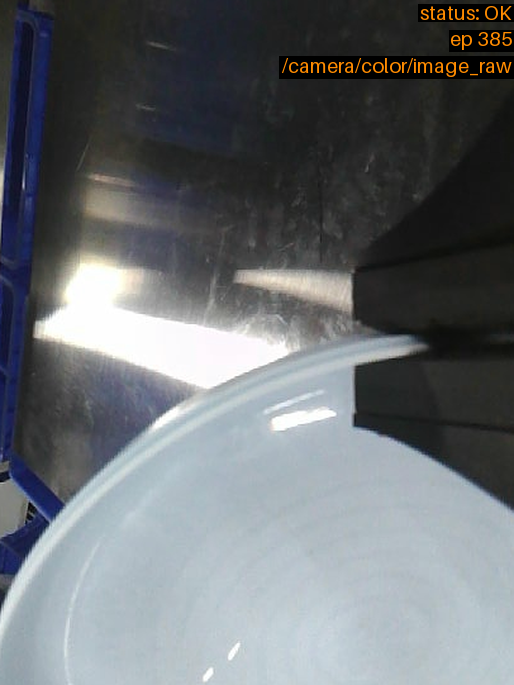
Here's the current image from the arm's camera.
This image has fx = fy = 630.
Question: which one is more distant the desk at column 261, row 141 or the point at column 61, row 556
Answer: The desk at column 261, row 141

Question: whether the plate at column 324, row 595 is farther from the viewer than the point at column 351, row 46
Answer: No

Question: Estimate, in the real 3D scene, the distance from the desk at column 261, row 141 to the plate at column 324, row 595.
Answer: About 33.0 cm

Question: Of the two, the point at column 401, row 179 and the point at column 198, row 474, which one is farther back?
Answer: The point at column 401, row 179

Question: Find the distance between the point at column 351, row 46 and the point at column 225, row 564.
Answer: About 31.9 cm

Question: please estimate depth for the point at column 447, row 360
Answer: About 8.7 cm

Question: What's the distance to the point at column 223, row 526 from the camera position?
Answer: About 15.1 cm

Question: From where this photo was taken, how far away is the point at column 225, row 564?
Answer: About 15.9 cm

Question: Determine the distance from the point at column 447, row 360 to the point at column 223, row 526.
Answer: About 8.4 cm

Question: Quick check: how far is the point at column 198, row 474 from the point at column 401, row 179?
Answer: About 27.4 cm

